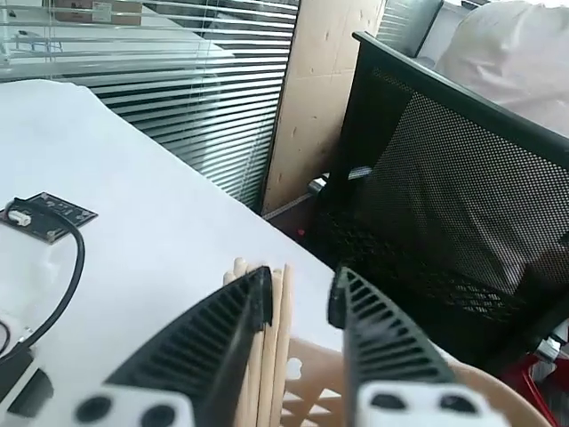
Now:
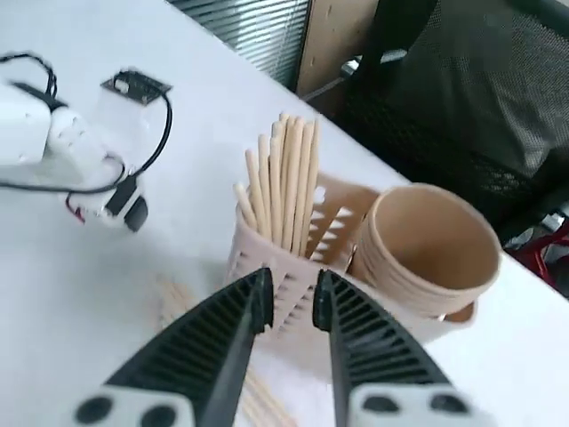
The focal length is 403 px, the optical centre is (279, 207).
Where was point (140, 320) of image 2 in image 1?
out of view
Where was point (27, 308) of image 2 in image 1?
out of view
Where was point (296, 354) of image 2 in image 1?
out of view
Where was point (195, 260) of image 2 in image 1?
out of view
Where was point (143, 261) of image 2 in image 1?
out of view
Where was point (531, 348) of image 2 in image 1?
out of view
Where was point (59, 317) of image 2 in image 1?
out of view
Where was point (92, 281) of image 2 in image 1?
out of view
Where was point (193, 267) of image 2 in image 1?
out of view
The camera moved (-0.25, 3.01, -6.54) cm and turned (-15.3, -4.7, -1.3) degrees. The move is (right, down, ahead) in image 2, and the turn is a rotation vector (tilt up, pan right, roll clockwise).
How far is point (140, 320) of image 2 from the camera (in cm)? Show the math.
Same point in image 1: out of view, so can't triangulate
Depth ≈ 33.9 cm
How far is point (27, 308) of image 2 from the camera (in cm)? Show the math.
Same point in image 1: out of view, so can't triangulate
Depth ≈ 32.3 cm
